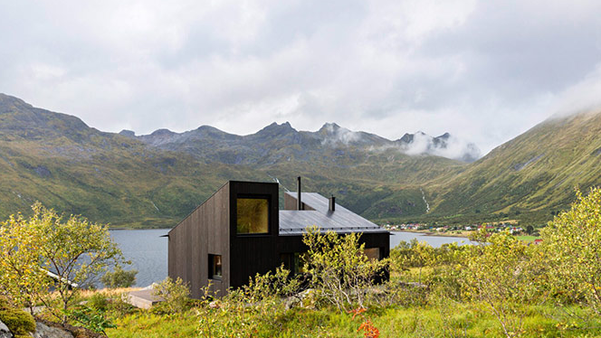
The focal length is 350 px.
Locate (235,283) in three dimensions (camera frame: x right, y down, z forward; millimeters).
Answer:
(-4221, 7758, 23772)

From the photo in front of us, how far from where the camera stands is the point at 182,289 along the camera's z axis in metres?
23.2

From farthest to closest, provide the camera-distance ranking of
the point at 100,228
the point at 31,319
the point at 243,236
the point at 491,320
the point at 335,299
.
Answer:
the point at 243,236, the point at 335,299, the point at 100,228, the point at 491,320, the point at 31,319

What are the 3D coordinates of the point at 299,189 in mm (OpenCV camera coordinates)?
(20, 2087, 33966)

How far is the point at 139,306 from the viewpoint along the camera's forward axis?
2735 cm

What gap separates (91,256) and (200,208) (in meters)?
12.6

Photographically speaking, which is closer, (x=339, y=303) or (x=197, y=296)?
(x=339, y=303)

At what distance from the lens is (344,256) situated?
1867cm

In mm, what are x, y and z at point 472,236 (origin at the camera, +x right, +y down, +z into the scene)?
(6680, 2649, 12865)

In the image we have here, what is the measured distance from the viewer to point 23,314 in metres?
5.60

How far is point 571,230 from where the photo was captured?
27.7 feet

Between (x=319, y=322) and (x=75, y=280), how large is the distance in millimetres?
10155

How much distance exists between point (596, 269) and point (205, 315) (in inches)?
352

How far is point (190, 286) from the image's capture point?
2789 cm

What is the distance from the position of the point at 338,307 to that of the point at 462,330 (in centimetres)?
809

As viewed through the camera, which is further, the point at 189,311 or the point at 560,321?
the point at 189,311

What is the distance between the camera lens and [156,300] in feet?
89.4

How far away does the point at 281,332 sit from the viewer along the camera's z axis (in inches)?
590

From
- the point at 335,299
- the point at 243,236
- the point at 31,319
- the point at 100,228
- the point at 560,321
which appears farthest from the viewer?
the point at 243,236

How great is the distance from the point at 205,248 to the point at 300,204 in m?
10.0

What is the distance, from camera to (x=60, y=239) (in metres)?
14.4

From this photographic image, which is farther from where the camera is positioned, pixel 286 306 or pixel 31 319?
pixel 286 306

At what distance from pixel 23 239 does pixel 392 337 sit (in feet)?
39.6
